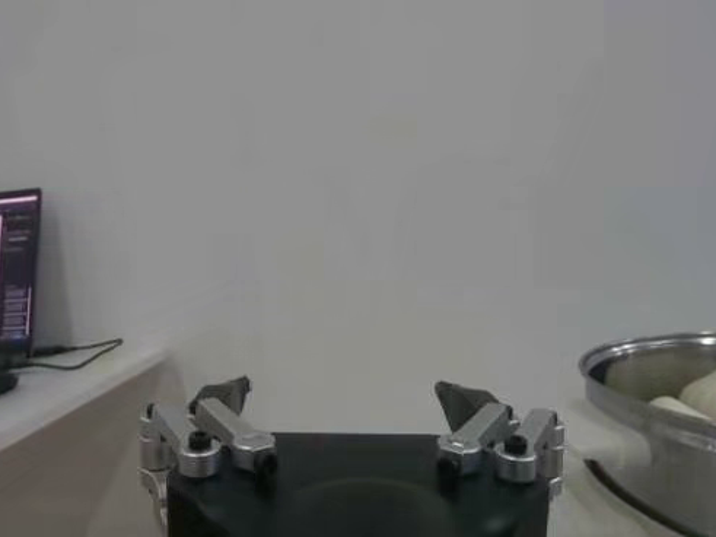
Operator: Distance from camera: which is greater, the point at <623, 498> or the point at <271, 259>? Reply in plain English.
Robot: It's the point at <271, 259>.
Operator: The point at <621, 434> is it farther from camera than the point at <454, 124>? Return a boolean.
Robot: false
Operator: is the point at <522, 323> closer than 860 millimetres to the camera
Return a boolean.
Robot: true
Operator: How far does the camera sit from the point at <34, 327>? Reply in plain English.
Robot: Looks like 630 millimetres.
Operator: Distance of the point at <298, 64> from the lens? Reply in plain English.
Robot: The camera is 647 millimetres from the point at <298, 64>.
